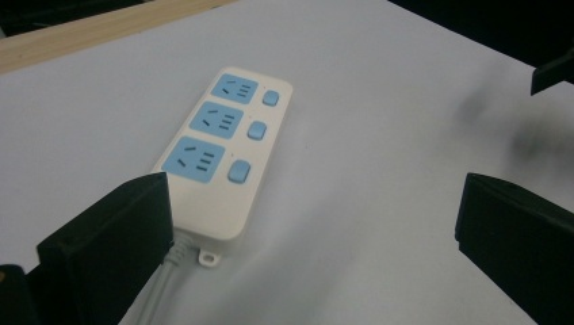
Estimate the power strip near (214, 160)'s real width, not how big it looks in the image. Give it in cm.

7.1 cm.

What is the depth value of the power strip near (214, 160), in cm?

20.8 cm.

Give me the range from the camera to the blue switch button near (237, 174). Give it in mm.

204 mm.

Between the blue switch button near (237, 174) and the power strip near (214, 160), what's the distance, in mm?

20 mm.

